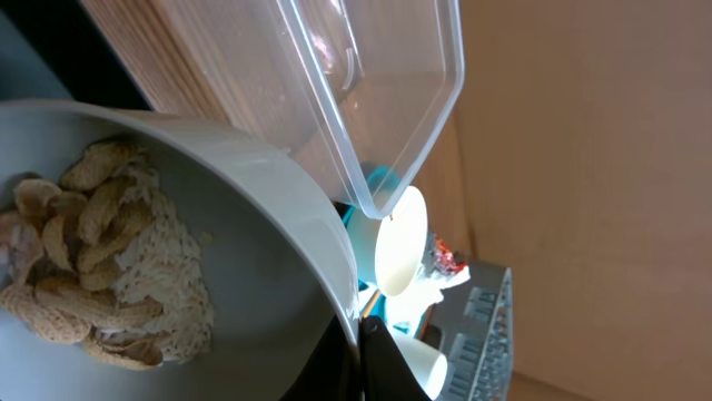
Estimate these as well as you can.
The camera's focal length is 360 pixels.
- Which sits further from the lens, the surface at x=692, y=91 or the surface at x=602, y=235?
= surface at x=602, y=235
- For this image, determine the depth of the surface at x=580, y=296. I need it in cm. Leave out the unit.
= 78.2
- Quick one: depth of the surface at x=346, y=20? I need it in cm. Leave out the unit.
= 32.6
- Does the gap between the lens and the surface at x=409, y=329 exceed 33cm? (Y/N)
= Y
- Quick one: depth of the surface at x=286, y=276? I need it in cm. Leave out the unit.
= 12.4
- Judging from the image, how far is the surface at x=692, y=91 from the surface at x=346, y=20? I need it in cm. Leave out the unit.
= 42.9
- Along the viewing direction, how far away is the surface at x=583, y=181? I need it in cm. Leave out the unit.
= 58.1
- Distance of the surface at x=602, y=235 relative to the surface at x=583, y=181? I need it in cm. Leave out the unit.
= 13.3
